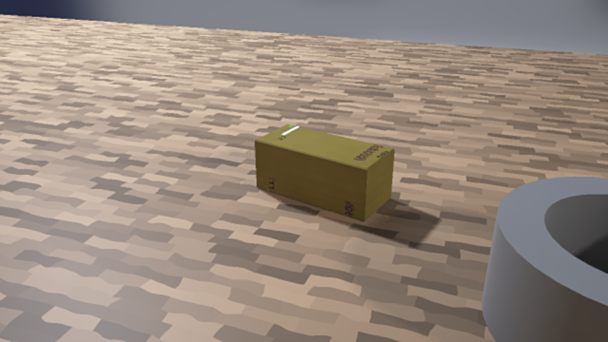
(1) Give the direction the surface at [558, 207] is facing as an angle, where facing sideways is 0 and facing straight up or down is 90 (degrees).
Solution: 1 deg
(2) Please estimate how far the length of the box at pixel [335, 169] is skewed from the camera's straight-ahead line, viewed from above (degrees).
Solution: 56 deg
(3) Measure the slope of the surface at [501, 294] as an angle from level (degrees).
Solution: 90 deg
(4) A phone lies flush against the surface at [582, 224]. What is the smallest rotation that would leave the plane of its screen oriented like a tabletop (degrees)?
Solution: 90 deg
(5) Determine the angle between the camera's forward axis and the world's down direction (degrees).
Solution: 65 deg
